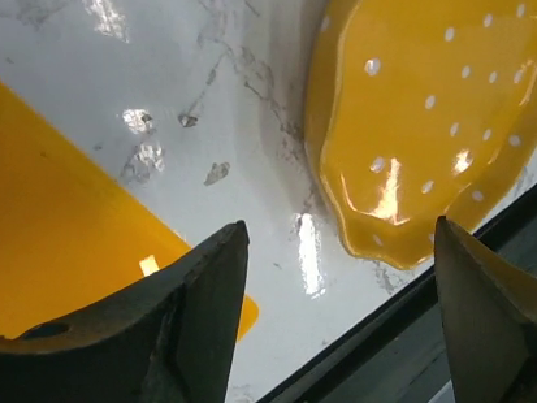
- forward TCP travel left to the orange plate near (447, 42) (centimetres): 11
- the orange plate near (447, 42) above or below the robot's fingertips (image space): above
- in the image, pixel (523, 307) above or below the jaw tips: below
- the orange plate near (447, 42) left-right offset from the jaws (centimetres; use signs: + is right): +5
